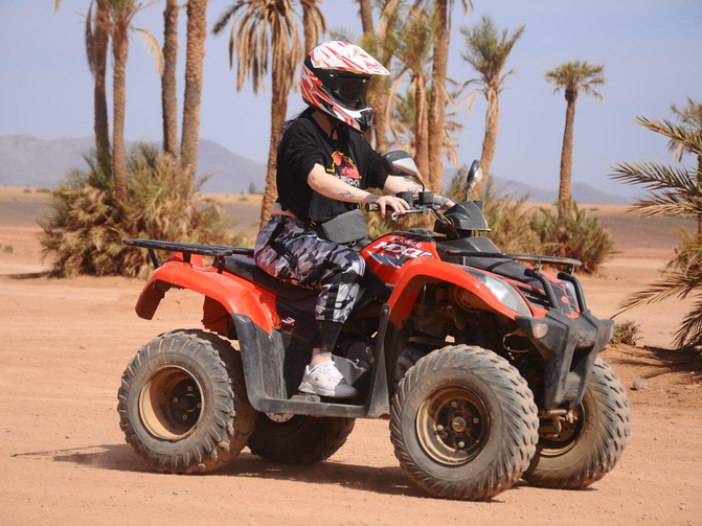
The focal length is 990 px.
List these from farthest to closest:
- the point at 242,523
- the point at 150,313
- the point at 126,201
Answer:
the point at 126,201 → the point at 150,313 → the point at 242,523

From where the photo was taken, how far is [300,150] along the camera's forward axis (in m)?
6.19

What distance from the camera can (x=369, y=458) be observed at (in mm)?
7519

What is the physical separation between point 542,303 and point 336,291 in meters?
1.24

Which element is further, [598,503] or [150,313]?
[150,313]

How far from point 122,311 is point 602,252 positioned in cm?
1636

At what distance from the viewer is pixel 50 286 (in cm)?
2271

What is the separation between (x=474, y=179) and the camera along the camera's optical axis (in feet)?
19.6

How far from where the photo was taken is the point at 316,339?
620 centimetres

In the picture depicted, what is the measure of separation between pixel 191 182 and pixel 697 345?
14.4m

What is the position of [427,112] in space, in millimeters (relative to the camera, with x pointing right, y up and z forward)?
(2091, 4126, 27198)

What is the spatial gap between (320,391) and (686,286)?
22.1 ft

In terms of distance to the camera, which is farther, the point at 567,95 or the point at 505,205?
the point at 567,95

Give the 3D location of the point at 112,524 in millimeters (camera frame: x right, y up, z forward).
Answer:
(-1192, -1307, 4956)

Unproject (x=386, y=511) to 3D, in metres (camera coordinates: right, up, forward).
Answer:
(0.19, -1.34, 5.36)

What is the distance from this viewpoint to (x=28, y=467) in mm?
6492

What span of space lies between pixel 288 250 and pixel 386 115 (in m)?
21.5

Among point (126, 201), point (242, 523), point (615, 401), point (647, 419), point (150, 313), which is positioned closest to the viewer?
point (242, 523)

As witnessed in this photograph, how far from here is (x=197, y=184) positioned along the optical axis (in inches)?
957

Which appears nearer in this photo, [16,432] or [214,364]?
[214,364]

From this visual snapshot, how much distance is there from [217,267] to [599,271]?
25955mm

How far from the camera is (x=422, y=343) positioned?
6150mm

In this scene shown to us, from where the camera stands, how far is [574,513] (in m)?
5.45
